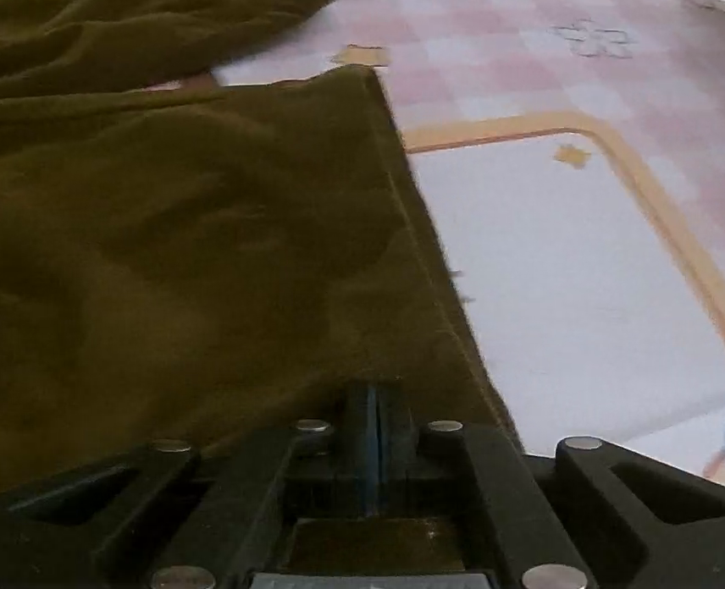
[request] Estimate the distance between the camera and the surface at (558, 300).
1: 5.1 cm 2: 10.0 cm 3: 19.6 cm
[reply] 3: 19.6 cm
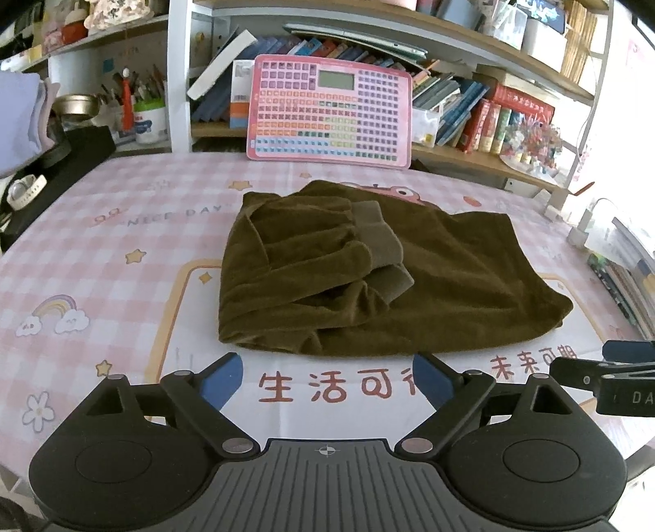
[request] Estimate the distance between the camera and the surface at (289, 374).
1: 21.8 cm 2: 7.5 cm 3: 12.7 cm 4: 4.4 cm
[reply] 1: 21.8 cm
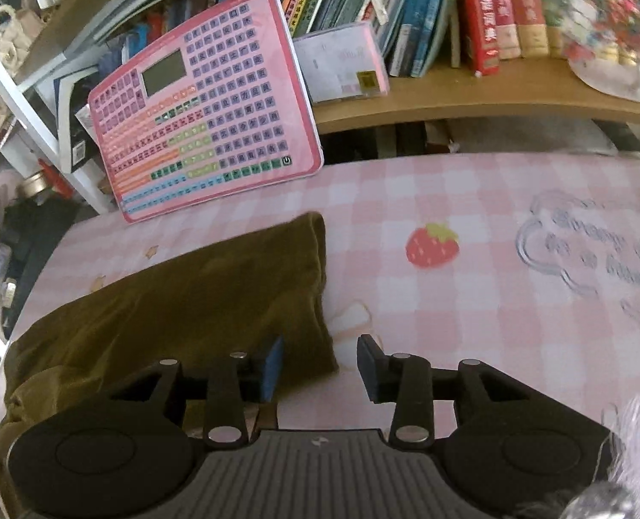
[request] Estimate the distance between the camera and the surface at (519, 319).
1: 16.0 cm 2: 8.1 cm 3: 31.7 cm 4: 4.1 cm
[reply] 1: 16.0 cm
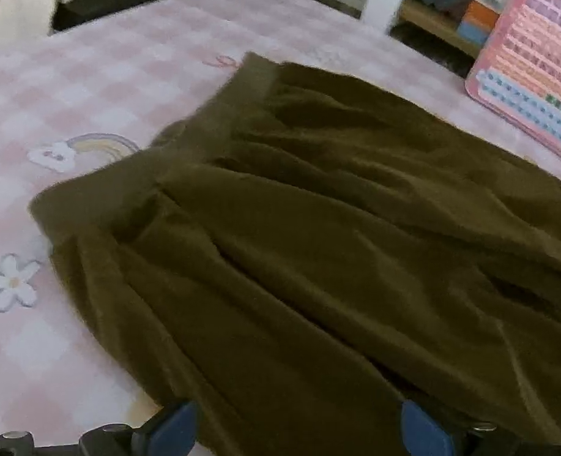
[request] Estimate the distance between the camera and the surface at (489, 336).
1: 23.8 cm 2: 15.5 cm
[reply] 1: 23.8 cm
